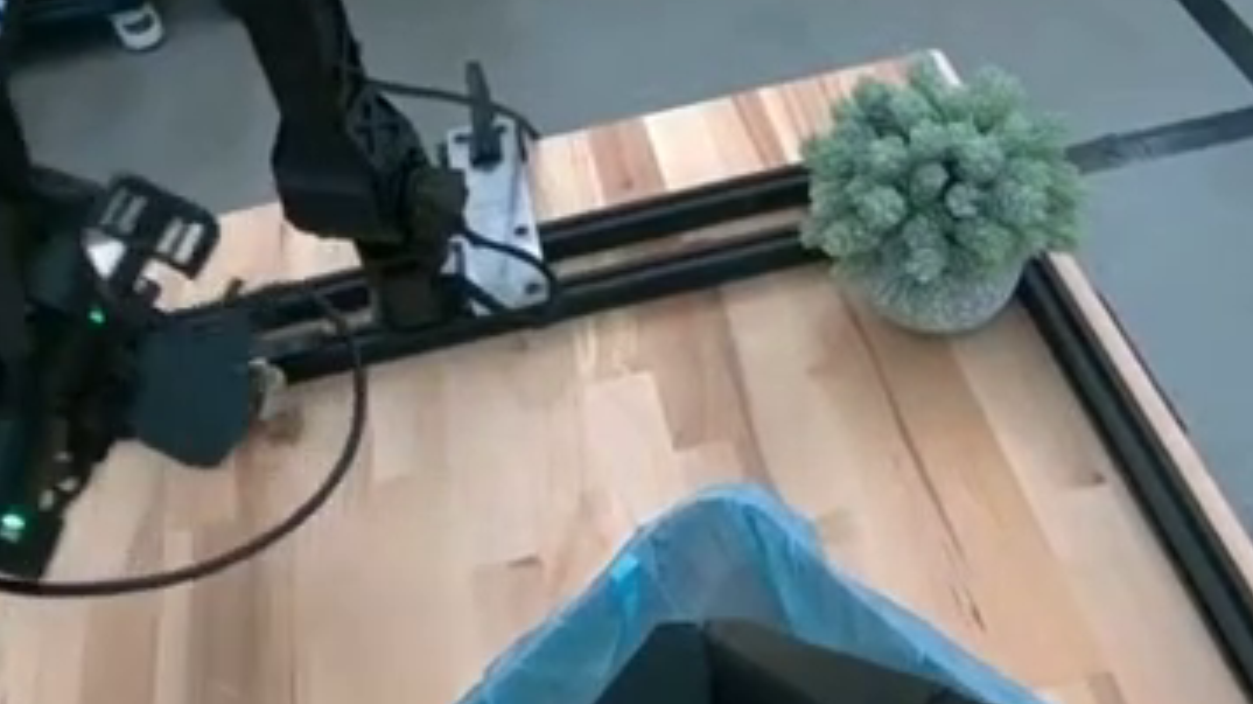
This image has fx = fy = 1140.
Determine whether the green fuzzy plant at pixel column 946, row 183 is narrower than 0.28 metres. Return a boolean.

true

